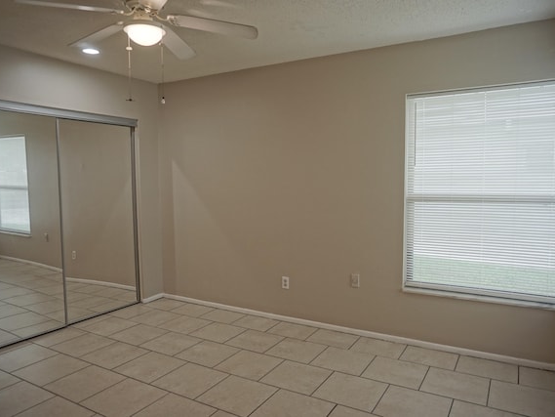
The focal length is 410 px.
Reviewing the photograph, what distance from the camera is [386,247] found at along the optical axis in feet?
11.5

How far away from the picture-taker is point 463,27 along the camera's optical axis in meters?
2.96

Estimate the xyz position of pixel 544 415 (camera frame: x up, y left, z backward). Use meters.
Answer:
(-1.24, -1.61, -2.43)

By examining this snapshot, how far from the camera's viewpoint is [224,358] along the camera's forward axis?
326cm

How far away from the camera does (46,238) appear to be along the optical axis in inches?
151

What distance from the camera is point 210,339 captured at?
144 inches

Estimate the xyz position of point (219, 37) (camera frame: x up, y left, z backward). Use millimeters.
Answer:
(1319, 444, -3150)

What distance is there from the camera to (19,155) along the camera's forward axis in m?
3.63

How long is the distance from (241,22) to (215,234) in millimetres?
2301

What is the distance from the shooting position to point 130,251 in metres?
4.59

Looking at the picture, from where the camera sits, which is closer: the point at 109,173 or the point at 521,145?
the point at 521,145

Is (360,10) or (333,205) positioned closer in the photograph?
(360,10)

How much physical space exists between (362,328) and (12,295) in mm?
3134

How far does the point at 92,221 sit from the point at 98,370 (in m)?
1.64

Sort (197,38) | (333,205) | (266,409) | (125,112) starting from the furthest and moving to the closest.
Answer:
(125,112)
(333,205)
(197,38)
(266,409)

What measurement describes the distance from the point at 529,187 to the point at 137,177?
149 inches

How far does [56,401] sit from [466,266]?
10.2ft

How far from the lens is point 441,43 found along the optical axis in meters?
3.17

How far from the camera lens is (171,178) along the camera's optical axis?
4.74m

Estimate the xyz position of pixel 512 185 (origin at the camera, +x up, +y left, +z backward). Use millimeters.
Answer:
(175, -1763, -3032)

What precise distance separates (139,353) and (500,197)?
10.3 feet

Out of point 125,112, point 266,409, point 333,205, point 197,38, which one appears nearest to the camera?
point 266,409

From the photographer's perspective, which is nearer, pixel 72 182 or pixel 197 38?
pixel 197 38
